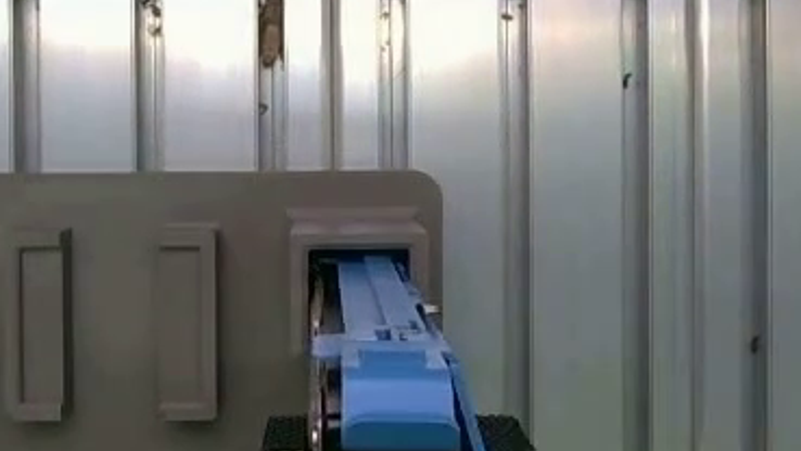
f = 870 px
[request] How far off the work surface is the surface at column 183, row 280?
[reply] 16 mm
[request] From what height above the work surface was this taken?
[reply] 284 mm
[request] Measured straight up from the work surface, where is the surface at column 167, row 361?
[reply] 15 mm
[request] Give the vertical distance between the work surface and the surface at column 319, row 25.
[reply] 0 mm
